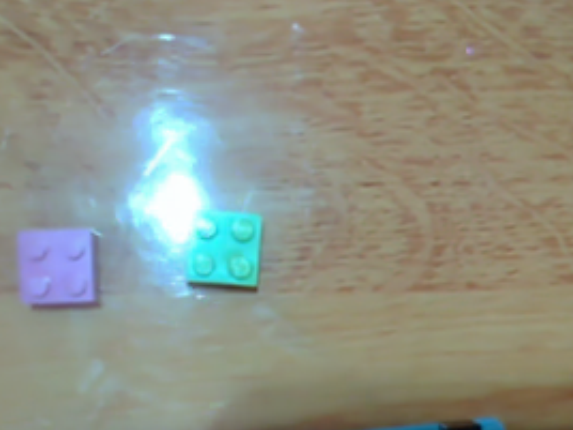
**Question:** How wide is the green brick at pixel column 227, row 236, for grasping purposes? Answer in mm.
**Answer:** 15

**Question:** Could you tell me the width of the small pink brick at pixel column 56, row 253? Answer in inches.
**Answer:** 0.7

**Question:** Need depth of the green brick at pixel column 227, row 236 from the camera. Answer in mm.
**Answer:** 215

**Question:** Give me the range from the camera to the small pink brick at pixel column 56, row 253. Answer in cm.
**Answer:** 21.3

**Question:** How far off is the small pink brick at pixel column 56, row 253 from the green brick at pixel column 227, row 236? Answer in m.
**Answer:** 0.038

